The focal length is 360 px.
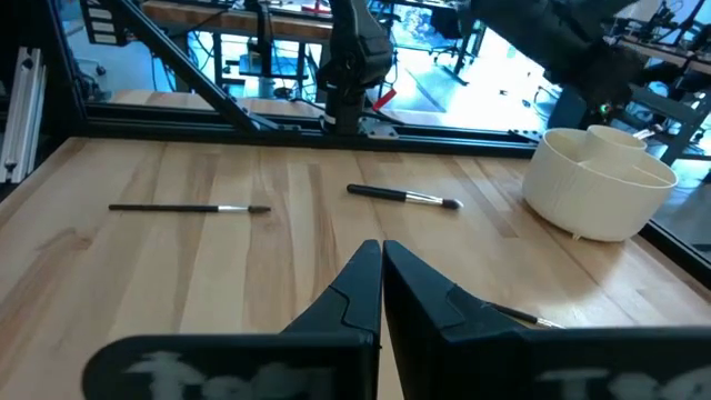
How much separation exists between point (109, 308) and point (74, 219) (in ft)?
0.401

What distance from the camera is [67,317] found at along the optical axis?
25.5cm

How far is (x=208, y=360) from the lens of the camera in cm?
3.3

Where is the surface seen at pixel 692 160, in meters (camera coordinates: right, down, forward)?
(2.619, -0.276, 2.756)

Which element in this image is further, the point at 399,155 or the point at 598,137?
the point at 399,155

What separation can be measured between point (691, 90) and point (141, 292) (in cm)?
360.6

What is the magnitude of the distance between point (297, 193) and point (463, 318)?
1.235 ft

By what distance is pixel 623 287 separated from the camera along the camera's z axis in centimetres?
37.3

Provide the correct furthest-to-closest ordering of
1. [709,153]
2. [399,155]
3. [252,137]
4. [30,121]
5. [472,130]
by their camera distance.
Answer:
[709,153] > [472,130] > [399,155] > [252,137] > [30,121]

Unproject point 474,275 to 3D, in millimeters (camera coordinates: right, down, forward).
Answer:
(120, 77, 356)

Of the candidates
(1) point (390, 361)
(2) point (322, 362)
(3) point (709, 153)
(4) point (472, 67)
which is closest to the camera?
(2) point (322, 362)

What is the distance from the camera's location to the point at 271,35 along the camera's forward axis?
133.9 cm

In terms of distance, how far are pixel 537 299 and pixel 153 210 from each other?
38.7 centimetres

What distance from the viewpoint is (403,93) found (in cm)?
341.8

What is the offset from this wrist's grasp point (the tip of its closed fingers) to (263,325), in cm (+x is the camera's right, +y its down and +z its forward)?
(-7.9, 8.0, 16.6)

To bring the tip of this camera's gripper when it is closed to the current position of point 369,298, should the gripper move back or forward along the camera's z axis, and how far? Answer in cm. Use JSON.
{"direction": "back", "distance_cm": 4.0}

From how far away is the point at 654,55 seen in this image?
2.717m

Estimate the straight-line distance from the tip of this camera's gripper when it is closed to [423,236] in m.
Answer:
0.296

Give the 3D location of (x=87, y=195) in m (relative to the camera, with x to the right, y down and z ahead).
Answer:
(-0.274, -0.002, 0.368)

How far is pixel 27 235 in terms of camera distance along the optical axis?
31.2cm

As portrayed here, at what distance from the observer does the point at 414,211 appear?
433 mm

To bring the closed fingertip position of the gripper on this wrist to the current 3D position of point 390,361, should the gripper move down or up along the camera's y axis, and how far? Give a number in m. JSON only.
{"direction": "down", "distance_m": 0.104}

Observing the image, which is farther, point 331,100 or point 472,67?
point 472,67

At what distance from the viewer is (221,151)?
0.481 meters

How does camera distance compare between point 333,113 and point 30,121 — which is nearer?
point 30,121

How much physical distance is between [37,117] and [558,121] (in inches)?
140.04

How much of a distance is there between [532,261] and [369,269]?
363 millimetres
